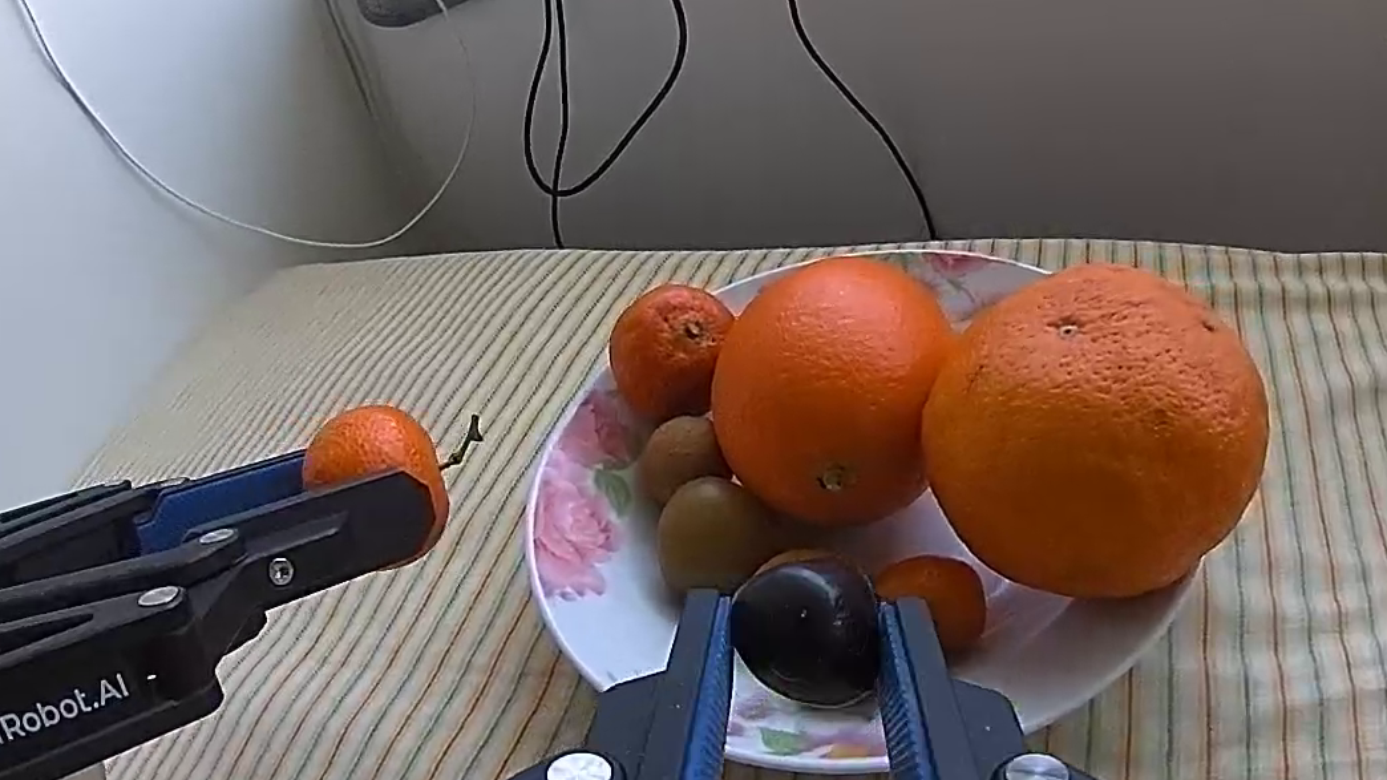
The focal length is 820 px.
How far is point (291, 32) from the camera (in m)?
0.473
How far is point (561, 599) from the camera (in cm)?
18.8
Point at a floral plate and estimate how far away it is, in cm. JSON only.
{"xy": [1044, 654], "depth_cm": 16.5}
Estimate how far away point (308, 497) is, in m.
0.134
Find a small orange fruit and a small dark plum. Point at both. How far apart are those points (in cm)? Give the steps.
Small orange fruit: pixel (668, 336), depth ≈ 22.4 cm
Small dark plum: pixel (801, 618), depth ≈ 11.5 cm
Difference across the image ≈ 6.2 cm
Depth difference = 22.4 - 11.5 = 10.9 cm
Straight-line distance = √(difference across the image² + depth difference²) = √(6.2² + 10.9²) = 12.5 cm
